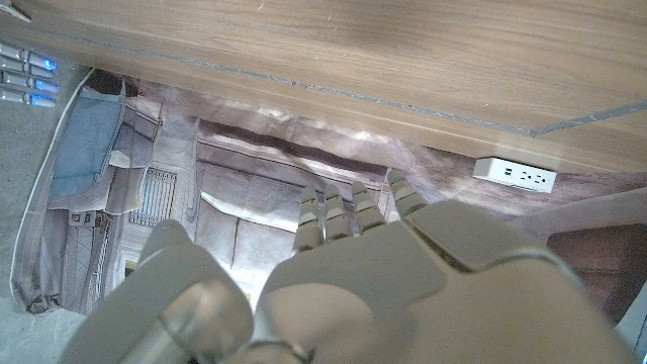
Prompt: The point at x=84, y=84 and the point at x=134, y=60: distance? [cm] Roughly is fine. Just the number.
Response: 51

Prompt: What is the depth value of the point at x=410, y=120? [cm] Roughly is fine. Just the number.
Response: 45

Prompt: Depth of the point at x=134, y=60 from the viewer? [cm] Roughly is fine. Just the number.
Response: 56

Prompt: The point at x=118, y=242 is how far from the camera? [cm] Roughly is fine. Just the number.
Response: 82

Prompt: Which has the larger depth value, the point at x=58, y=307 or the point at x=474, y=166?
Response: point at x=58, y=307

